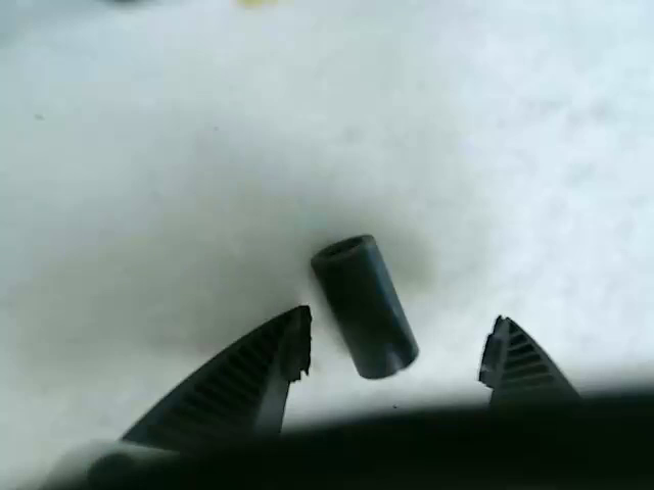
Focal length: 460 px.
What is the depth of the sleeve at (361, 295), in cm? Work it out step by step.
Real span ≈ 3.7 cm
Opposite edges: (338, 242), (396, 373)
Apparent span = sqrt((396 - 338)^2 + (373 - 242)^2) = 143 px
Distance from the camera = focal length * real span / apparent span = 460 * 3.7 / 143 = 11.9 cm
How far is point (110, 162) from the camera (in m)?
0.11
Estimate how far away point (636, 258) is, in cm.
16.8
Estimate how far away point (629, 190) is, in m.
0.16
